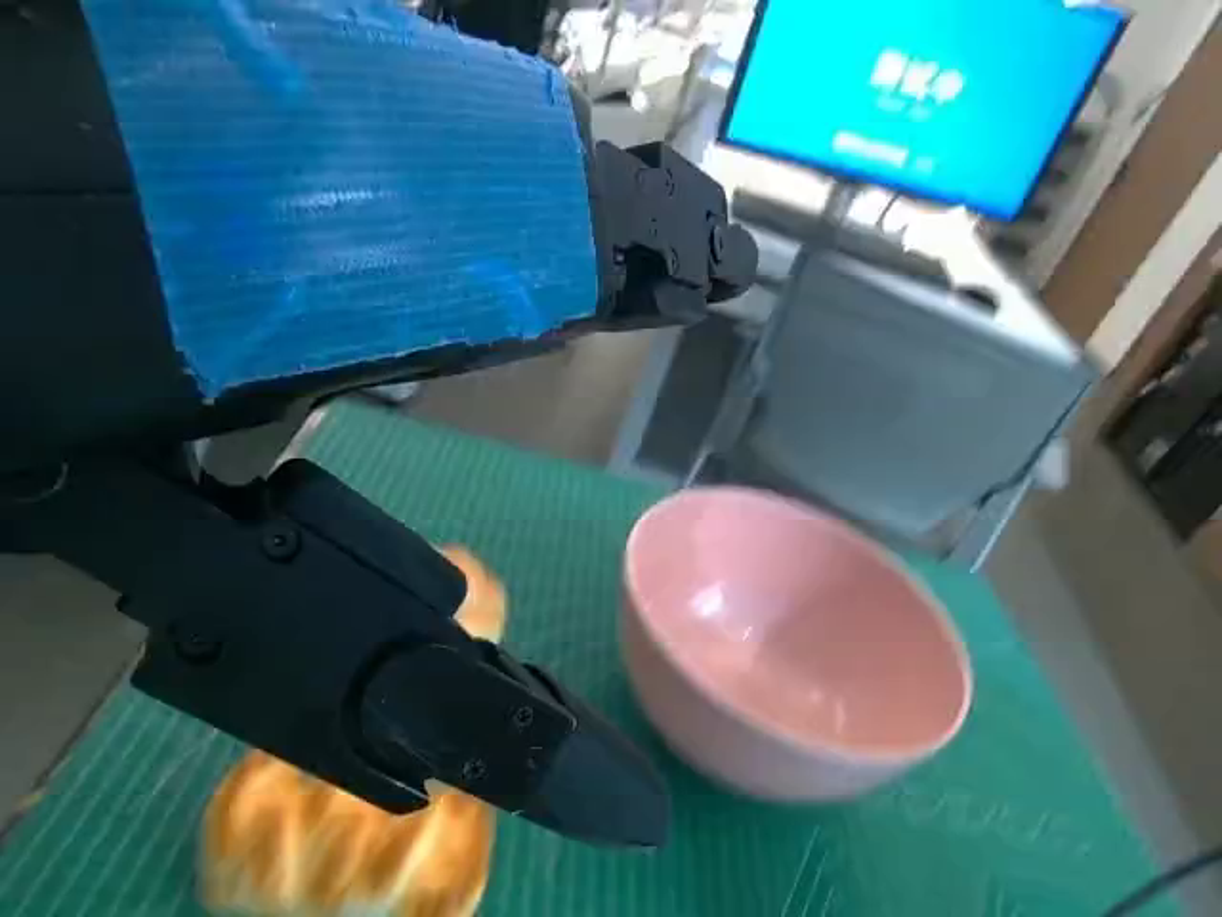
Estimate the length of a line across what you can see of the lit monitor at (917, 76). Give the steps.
Physical size ~ 46.9 cm
Edges: (752, 31), (1074, 119)
Size in pixels = sqrt((1074 - 752)**2 + (119 - 31)**2) = 334 px
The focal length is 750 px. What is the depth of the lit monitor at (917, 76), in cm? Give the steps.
Distance = focal length * physical size / size in pixels = 750 * 46.9 / 334 = 105.3 cm
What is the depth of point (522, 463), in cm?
59.8
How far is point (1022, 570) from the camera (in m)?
2.126
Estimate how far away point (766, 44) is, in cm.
103.2
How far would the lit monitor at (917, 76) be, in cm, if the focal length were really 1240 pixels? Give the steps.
Distance = focal length * physical size / size in pixels = 1240 * 46.9 / 334 = 174.1 cm
